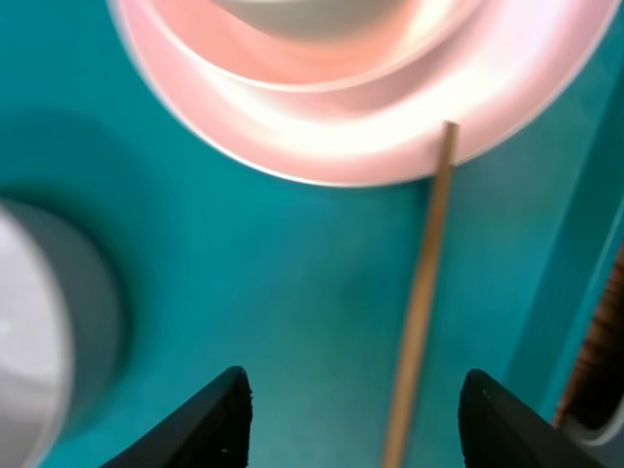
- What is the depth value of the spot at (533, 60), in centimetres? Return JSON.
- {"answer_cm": 15.0}
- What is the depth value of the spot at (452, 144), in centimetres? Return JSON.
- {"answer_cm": 15.0}
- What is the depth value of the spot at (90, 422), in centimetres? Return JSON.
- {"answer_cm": 21.2}
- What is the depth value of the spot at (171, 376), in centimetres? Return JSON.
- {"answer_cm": 20.1}
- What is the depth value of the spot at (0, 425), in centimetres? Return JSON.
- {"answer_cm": 21.0}
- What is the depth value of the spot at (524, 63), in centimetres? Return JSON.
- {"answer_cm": 15.1}
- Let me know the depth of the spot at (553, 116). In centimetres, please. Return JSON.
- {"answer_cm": 15.6}
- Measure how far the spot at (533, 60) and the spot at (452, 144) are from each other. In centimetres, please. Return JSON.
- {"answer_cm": 4.3}
